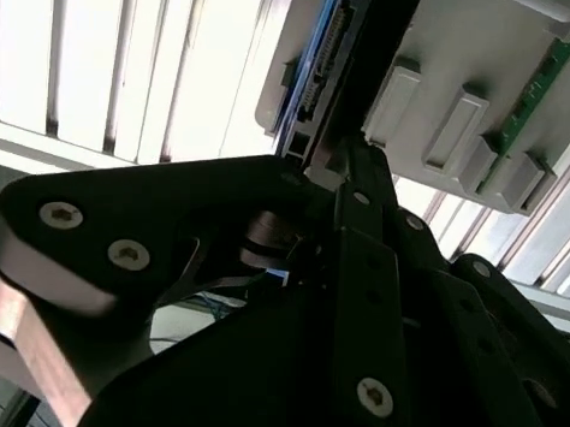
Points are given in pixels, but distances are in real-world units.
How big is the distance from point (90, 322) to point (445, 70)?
0.269 m

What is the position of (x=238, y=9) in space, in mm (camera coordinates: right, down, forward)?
(-28, -123, 286)

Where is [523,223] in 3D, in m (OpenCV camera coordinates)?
(0.183, 0.007, 0.351)

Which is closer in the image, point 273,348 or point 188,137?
point 273,348

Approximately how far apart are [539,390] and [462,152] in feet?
0.792

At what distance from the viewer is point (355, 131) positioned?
0.158 metres

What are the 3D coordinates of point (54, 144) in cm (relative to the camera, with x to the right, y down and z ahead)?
(-16.3, -4.9, 35.0)

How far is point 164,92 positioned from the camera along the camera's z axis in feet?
1.052

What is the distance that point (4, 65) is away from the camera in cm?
32.0

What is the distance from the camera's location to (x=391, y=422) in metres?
0.062

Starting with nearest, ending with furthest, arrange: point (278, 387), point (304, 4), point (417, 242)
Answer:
1. point (278, 387)
2. point (417, 242)
3. point (304, 4)

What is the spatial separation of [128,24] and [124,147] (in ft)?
0.284

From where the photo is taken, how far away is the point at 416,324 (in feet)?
0.315

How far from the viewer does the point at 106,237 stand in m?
0.079

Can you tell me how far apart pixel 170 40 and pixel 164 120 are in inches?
2.21

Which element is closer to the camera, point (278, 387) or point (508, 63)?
point (278, 387)

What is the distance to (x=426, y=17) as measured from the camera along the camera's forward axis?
26.9 centimetres

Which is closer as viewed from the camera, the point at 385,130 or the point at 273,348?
the point at 273,348

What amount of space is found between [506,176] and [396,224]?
9.41 inches

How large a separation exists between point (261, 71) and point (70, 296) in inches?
10.09

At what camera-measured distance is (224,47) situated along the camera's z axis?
30.0cm

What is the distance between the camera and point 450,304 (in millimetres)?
90

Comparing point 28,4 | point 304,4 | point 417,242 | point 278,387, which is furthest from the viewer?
point 28,4
